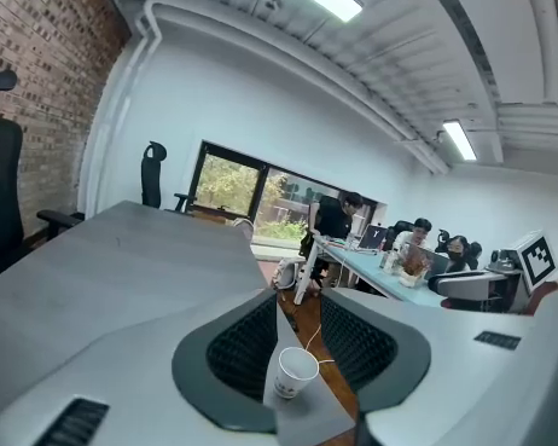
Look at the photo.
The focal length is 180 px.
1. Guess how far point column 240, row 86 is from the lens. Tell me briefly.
It's about 1.82 meters away.
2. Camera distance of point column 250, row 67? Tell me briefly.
Maybe 1.76 meters.
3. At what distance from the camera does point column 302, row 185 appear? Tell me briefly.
Roughly 2.76 meters.
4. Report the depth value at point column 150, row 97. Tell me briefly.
Approximately 1.50 meters.
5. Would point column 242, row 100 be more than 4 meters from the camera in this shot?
No.
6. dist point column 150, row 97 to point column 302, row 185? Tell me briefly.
roughly 2.33 meters
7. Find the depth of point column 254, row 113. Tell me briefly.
Roughly 2.00 meters from the viewpoint.
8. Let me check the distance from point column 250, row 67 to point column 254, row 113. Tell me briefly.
0.61 meters or so.
